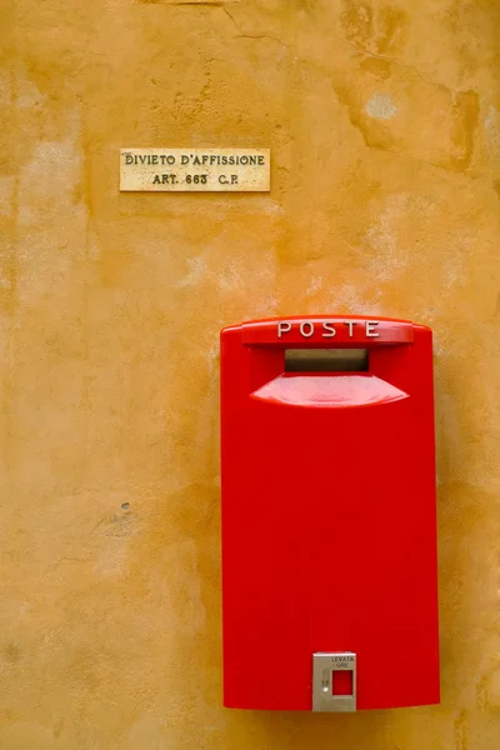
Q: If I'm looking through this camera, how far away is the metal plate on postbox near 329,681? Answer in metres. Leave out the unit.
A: 1.43
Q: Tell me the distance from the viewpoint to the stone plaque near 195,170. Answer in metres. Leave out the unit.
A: 1.67
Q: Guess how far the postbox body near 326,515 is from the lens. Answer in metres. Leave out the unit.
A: 1.45
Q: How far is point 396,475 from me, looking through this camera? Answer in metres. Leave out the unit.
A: 1.46
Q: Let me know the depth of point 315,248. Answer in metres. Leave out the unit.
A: 1.67
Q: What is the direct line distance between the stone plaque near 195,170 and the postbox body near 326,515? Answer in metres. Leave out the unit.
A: 0.67
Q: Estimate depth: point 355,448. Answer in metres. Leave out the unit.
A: 1.45
